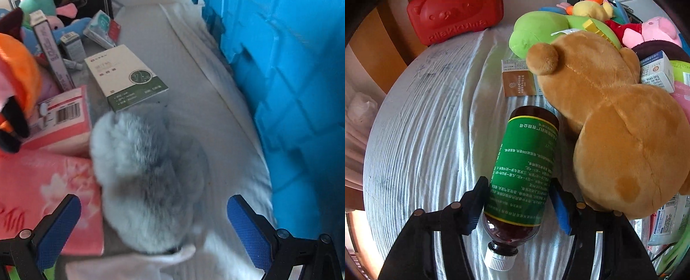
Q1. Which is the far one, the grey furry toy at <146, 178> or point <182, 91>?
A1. Looks like point <182, 91>.

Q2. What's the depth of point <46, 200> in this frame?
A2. It's roughly 4 inches from the lens.

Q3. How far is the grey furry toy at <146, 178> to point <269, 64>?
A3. 5 inches

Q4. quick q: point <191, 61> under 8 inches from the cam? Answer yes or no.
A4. no

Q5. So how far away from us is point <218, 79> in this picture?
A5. The depth is 11 inches.

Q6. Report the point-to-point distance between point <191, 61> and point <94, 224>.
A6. Straight line: 11 inches.

